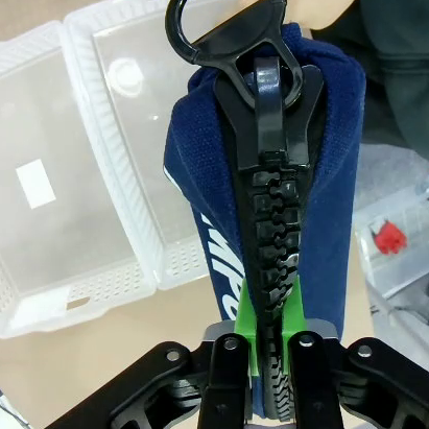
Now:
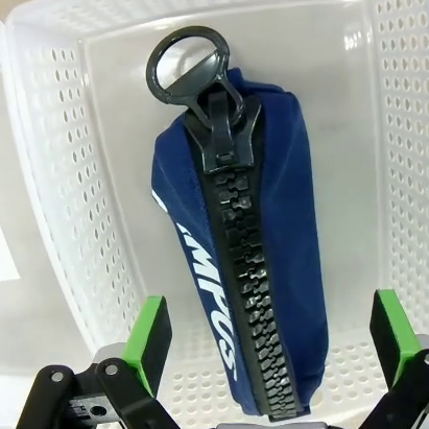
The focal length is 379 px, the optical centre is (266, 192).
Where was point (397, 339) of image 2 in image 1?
on the gripper
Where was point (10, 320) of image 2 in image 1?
[47, 239]
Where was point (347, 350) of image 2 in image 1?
hidden
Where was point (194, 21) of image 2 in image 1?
[158, 18]
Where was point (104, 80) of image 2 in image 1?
[109, 57]
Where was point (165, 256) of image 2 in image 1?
[155, 161]
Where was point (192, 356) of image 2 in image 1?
[180, 237]
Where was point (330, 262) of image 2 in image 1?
hidden
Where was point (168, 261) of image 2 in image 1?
[157, 164]
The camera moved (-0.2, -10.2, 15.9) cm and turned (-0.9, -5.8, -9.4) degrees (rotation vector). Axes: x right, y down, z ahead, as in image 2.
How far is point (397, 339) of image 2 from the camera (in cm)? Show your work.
Same point in image 1: it moves with the camera, so can't triangulate
Depth ≈ 10.4 cm
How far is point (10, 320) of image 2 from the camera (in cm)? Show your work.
Same point in image 1: (47, 239)
Lens distortion: too large to triangulate
Depth ≈ 26.3 cm
